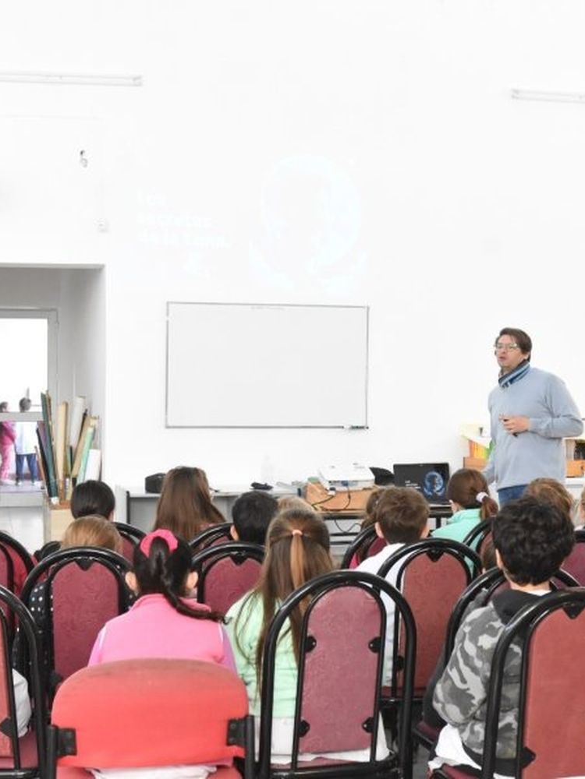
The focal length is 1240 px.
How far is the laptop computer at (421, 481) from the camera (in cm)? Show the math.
Edges: (393, 479), (449, 479)
Real size ≈ 35.3 cm
Size in the image = 449 - 393 = 56 px
Distance = focal length * real size / size in the image = 1240 * 35.3 / 56 = 781.6 cm
